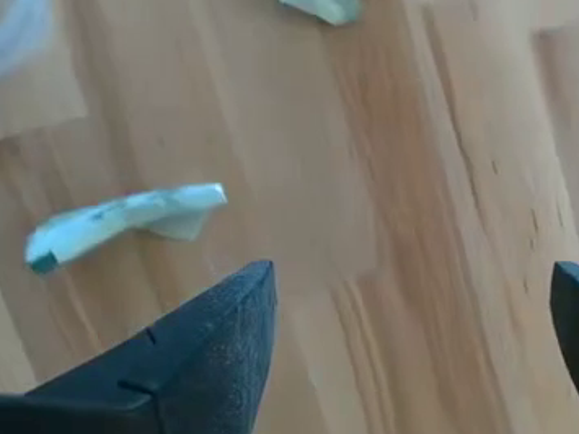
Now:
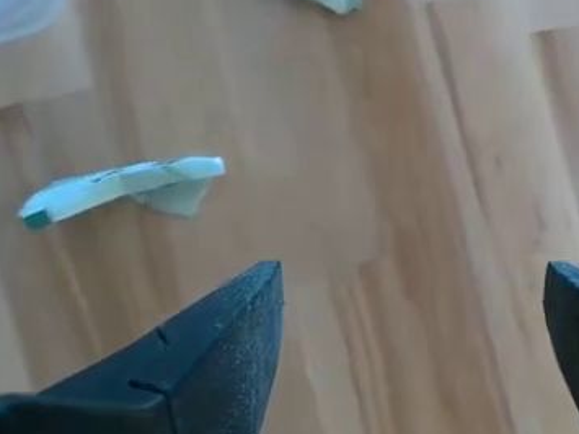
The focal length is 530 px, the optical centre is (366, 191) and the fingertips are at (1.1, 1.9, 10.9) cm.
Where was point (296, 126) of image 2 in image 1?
[295, 145]
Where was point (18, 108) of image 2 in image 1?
[11, 141]
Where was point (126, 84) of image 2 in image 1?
[120, 110]
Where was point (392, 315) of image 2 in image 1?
[391, 321]
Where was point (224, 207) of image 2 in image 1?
[228, 231]
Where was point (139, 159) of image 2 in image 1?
[139, 188]
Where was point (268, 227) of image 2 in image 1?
[271, 246]
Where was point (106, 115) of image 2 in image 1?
[103, 143]
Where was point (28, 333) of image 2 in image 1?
[42, 365]
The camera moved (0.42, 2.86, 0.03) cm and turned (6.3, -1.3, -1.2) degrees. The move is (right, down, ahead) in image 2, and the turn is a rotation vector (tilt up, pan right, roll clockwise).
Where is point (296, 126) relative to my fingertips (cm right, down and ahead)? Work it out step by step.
Match in image 1: (295, 145)
Lens distortion: small
Without the rotation = (295, 145) rotated by (-6.3, 1.3, 1.2) degrees = (308, 202)
Shift in y = 202 - 126 = 76 px
Pixels from centre = 202 - 191 = 11 px
Depth = (focal length * move down - pixels from centre * move ahead) / shift = (530 * 2.86 - 11 * 0.03) / 76 = (1515.8 - 0.33) / 76 = 1515.47 / 76 = 19.9 cm
Right of the camera = (x - centre x) * depth / focal length = (296 - 366) * 19.9 / 530 = -2.6 cm
Down from the camera = (y - centre y) * depth / focal length = (126 - 191) * 19.9 / 530 = -2.4 cm
Offset = (right, down, depth) - fingertips = (-2.6, -2.4, 19.9) - (1.1, 1.9, 10.9) = (-3.7, -4.3, 9.0) cm
Would the fingertips close on that exact spot? no
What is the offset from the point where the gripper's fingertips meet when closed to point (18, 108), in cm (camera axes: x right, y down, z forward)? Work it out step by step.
Match in image 1: (11, 141)
Lens distortion: small
Without the rotation = (11, 141) rotated by (-6.3, 1.3, 1.2) degrees = (30, 193)
Shift in y = 193 - 108 = 85 px
Pixels from centre = 193 - 191 = 2 px
Depth = (focal length * move down - pixels from centre * move ahead) / shift = (530 * 2.86 - 2 * 0.03) / 85 = (1515.8 - 0.06) / 85 = 1515.74 / 85 = 17.8 cm
Right of the camera = (x - centre x) * depth / focal length = (18 - 366) * 17.8 / 530 = -11.7 cm
Down from the camera = (y - centre y) * depth / focal length = (108 - 191) * 17.8 / 530 = -2.8 cm
Offset = (right, down, depth) - fingertips = (-11.7, -2.8, 17.8) - (1.1, 1.9, 10.9) = (-12.8, -4.7, 6.9) cm
Would the fingertips close on that exact spot? no
